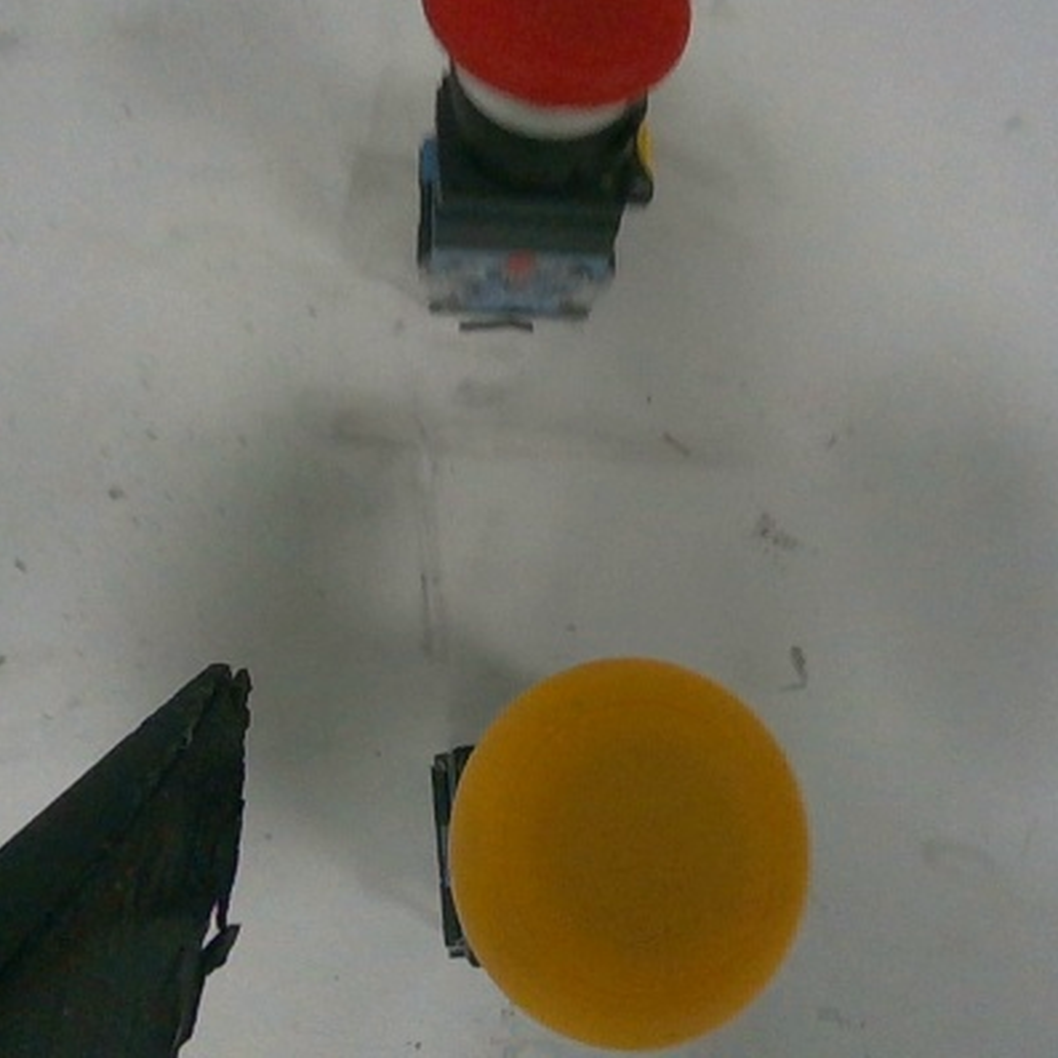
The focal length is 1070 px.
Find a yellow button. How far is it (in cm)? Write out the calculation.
Pixel: (632, 851)
Opposite edges: (451, 854), (808, 854)
Size in pixels = 808 − 451 = 357 px
True size ≈ 3.7 cm
Depth = focal length × true size / size in pixels = 1070 × 3.7 / 357 = 11.1 cm
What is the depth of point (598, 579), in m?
0.199
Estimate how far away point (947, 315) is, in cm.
23.0
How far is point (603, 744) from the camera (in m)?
0.112
